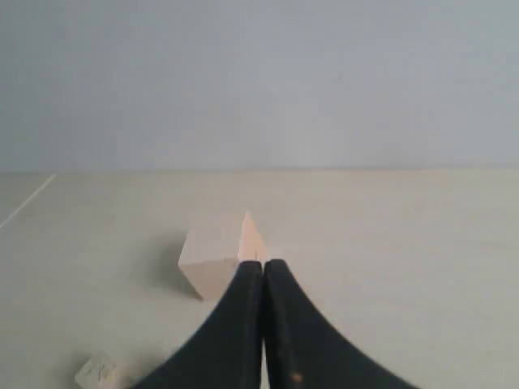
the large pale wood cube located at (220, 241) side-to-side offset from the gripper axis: Left by 4.5 centimeters.
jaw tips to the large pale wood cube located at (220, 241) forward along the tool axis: 35.0 centimeters.
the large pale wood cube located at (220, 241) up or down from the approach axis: Down.
